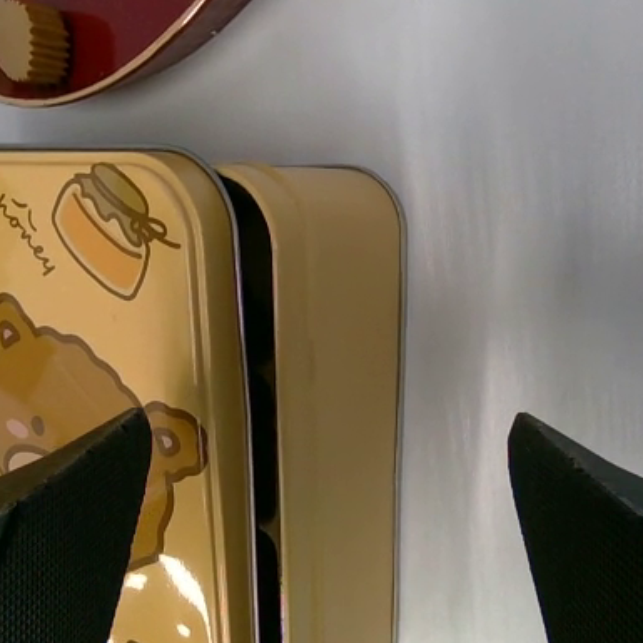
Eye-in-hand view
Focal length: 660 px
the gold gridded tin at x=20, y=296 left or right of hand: left
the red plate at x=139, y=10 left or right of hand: left
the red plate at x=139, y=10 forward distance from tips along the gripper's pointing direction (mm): 156
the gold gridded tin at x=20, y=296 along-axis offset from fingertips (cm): 3.8
